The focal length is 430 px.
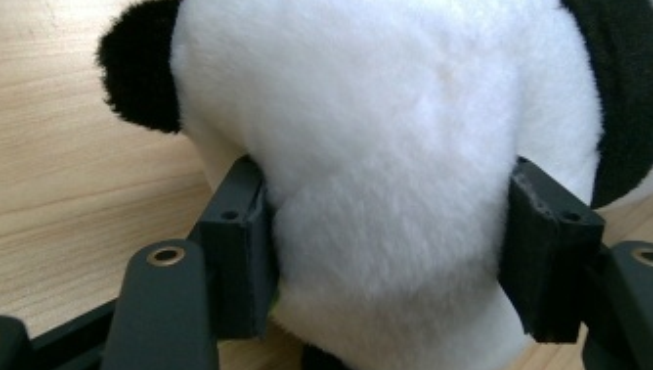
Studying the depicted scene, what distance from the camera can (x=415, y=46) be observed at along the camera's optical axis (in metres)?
0.089

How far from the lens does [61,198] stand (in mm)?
146

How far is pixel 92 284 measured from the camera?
0.436ft

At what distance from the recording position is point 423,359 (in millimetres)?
94

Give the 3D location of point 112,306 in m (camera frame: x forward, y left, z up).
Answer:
(0.075, 0.038, -0.021)

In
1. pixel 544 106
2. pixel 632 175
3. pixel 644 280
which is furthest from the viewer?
pixel 632 175

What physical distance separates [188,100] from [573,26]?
9.8cm

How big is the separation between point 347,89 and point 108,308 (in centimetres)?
6.1

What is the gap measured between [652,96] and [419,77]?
7.8cm

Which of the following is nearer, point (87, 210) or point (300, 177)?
point (300, 177)

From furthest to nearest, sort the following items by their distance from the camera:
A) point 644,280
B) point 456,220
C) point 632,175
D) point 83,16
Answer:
1. point 83,16
2. point 632,175
3. point 456,220
4. point 644,280

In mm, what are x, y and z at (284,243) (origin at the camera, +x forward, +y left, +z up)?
(88, 9, -12)

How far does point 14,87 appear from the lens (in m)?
0.166

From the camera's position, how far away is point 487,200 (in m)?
0.081

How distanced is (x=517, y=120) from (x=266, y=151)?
52 mm

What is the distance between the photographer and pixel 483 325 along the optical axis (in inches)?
3.55

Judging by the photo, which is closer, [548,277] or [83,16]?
[548,277]

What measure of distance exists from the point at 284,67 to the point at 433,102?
1.34 inches

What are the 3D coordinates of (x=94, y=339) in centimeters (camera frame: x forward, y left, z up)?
(7.2, 3.9, -2.6)

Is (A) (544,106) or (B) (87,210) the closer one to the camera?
(A) (544,106)

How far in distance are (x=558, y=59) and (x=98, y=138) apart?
0.519 ft

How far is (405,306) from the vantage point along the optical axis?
8.4 centimetres

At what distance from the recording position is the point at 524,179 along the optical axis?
8.2 centimetres
